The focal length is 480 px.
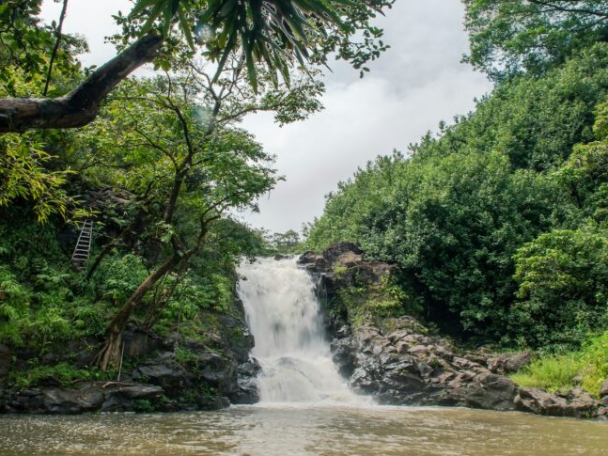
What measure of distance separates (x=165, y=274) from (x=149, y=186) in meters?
2.10

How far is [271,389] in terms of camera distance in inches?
537

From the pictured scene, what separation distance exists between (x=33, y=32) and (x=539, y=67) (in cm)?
3159

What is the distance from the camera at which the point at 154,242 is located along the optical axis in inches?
613

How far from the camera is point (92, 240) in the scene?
14432 mm

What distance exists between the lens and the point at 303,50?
3239mm

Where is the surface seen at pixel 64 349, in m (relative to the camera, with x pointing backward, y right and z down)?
(-10.49, -4.91, 2.50)

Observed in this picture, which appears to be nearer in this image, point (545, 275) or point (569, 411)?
point (569, 411)

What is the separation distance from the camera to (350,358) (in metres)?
16.0

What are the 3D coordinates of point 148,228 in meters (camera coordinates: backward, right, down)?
(-14.17, -4.39, 0.00)

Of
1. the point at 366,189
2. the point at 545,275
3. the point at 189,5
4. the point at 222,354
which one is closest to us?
the point at 189,5

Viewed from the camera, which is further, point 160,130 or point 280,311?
point 280,311

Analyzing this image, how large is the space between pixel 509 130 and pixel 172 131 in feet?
62.5

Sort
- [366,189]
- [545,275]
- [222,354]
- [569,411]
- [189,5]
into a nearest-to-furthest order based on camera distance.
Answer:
[189,5] < [569,411] < [222,354] < [545,275] < [366,189]

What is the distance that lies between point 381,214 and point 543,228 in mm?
6683

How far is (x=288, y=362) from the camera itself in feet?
51.1

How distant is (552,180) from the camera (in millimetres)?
19670

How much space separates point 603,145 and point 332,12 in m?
19.5

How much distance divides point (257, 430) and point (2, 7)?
641 centimetres

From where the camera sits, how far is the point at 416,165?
961 inches

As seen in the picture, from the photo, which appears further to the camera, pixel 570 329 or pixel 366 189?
pixel 366 189

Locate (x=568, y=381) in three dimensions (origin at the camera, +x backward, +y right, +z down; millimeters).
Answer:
(-12123, 6942, 4035)

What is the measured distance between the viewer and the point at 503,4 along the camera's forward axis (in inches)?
1166
